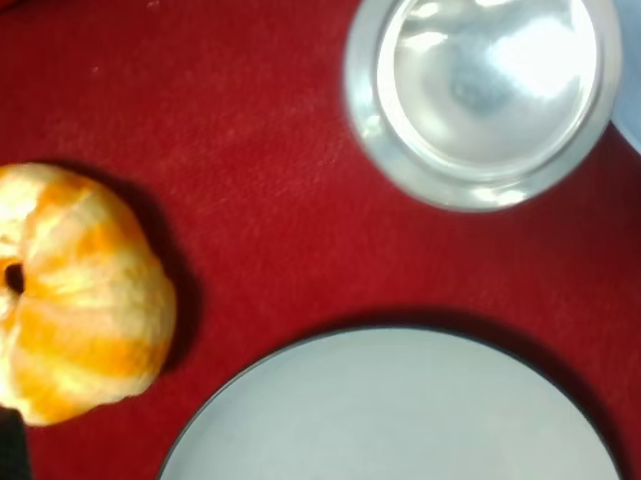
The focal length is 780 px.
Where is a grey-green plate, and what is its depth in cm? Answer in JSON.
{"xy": [388, 460], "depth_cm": 37.0}
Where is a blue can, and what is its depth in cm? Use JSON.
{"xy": [482, 72], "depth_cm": 18.0}
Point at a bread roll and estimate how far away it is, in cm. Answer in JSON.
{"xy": [49, 291], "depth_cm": 31.7}
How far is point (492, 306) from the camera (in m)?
0.361
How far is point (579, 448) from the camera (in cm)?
36.0
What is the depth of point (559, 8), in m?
0.180
